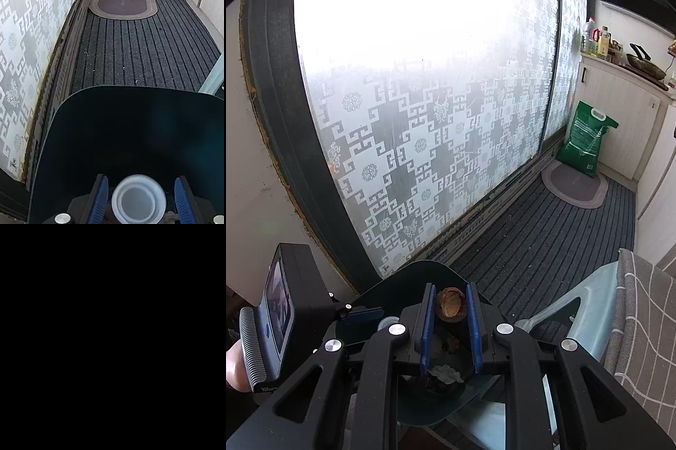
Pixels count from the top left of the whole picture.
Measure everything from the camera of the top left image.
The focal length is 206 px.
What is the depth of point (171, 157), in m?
0.352
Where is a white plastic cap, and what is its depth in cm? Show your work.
Position in the image: (138, 201)
Edges: (111, 201), (166, 201)
Size in pixels = 166 − 111 = 55 px
Real size ≈ 3.3 cm
Depth = focal length × real size / size in pixels = 206 × 3.3 / 55 = 12.4 cm
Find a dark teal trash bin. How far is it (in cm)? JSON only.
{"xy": [142, 134], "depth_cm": 30.5}
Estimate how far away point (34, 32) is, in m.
0.334
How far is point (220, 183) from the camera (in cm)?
26.9
